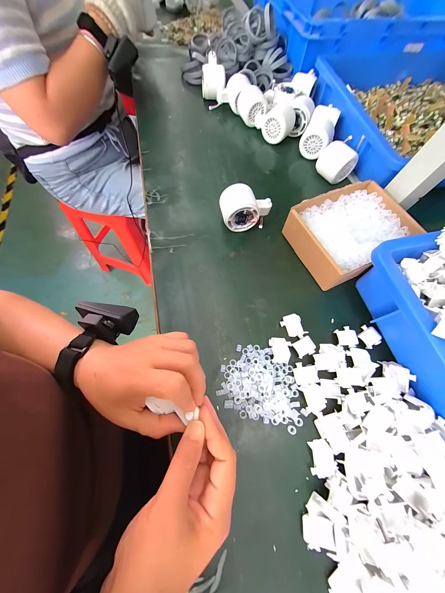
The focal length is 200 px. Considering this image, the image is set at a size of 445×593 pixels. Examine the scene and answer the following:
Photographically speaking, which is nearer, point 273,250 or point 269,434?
point 269,434

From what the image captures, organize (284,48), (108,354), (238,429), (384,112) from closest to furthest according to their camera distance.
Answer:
(108,354)
(238,429)
(384,112)
(284,48)

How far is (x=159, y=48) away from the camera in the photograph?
60.0 centimetres

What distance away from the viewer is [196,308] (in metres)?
0.293

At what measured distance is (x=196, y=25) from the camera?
63.8 cm

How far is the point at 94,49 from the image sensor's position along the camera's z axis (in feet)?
1.251

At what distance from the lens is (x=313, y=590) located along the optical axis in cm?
19.4

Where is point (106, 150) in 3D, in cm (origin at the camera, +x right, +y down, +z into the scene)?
(-32.4, -41.0, 57.2)

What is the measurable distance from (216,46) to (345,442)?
875 mm

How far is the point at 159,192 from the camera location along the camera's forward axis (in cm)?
38.0

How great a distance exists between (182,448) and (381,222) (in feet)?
1.371

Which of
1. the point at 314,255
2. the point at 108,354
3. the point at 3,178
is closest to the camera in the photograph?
the point at 108,354

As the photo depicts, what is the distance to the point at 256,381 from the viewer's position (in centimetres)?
25.3

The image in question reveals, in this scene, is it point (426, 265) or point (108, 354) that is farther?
point (426, 265)

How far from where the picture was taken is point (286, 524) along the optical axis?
212mm

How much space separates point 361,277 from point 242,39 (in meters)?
0.676

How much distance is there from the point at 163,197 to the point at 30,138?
1.344 feet

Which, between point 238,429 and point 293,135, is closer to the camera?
point 238,429

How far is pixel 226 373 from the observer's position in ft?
0.862

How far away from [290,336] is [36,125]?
59.2cm

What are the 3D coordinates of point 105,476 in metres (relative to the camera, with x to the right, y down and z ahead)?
(-0.150, 0.231, 0.262)

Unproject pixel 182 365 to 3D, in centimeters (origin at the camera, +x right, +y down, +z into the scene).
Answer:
(-3.6, 6.2, 18.4)

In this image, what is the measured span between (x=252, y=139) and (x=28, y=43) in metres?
0.415
